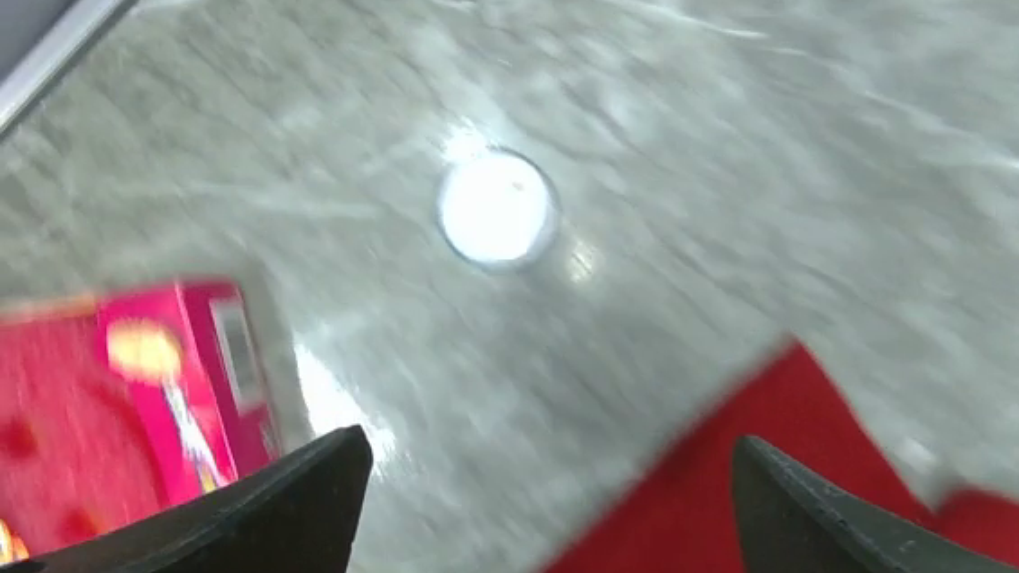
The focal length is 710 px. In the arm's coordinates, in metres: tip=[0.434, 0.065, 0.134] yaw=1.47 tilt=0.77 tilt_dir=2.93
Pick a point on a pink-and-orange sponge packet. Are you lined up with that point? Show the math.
Pink-and-orange sponge packet: pixel (134, 397)
Spot straight below the gripper: (527, 374)
Offset right in the image ≈ -0.126 m
Offset up in the image ≈ -0.003 m
Image right, in the arm's axes = (cos(yaw), sin(yaw)) = (cos(1.47), sin(1.47)) = (0.101, 0.995)
Image up, in the arm's axes = (-sin(yaw), cos(yaw)) = (-0.995, 0.101)
Move = offset right × image right + offset up × image up = -0.126 × (0.101, 0.995) + (-0.003) × (-0.995, 0.101) = (-0.010, -0.126) m
Goal = tip + move = (0.434, 0.065) + (-0.010, -0.126) = (0.424, -0.061) m
Distance to move = √((-0.010)² + (-0.126)²) = 0.126 m
Lined up (within 0.02 m)? 0.126 ≥ 0.02, so no
